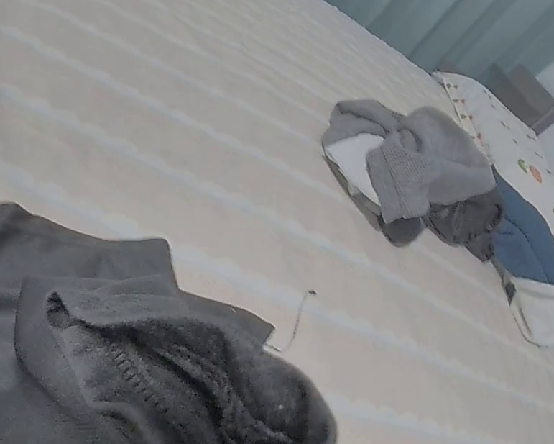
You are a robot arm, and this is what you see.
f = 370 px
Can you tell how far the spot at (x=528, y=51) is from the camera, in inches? 56.2 in
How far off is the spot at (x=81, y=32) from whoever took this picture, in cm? 35.8 cm
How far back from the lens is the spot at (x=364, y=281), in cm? 37.2 cm
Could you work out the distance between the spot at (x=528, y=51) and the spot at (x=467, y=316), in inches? 61.5 in
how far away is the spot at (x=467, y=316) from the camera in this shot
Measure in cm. 45.4 cm
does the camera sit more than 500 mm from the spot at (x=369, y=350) nope
